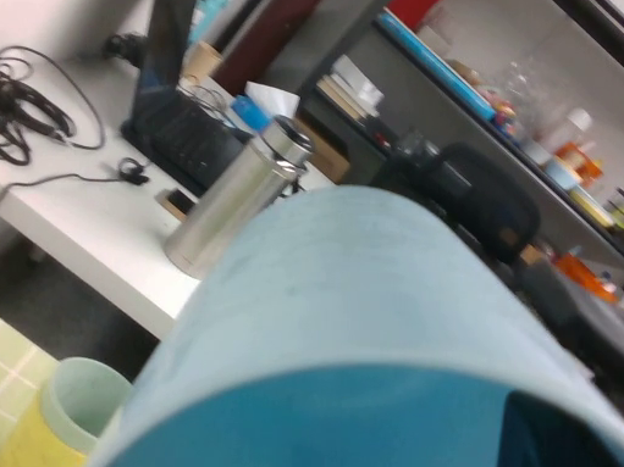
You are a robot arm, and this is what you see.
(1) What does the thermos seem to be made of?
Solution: It seems to be made of shiny metal, like stainless steel.
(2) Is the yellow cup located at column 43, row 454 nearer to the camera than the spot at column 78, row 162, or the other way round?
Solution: yellow cup located at column 43, row 454
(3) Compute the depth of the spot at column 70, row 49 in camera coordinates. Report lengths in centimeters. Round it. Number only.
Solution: 141
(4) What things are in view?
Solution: Cups, a thermos, a laptop, cables, a desk, an office chair, cluttered shelves
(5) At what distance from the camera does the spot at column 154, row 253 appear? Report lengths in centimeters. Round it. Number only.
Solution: 112
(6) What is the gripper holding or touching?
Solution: It seems to be holding a light blue cup, which is right in front of the camera.
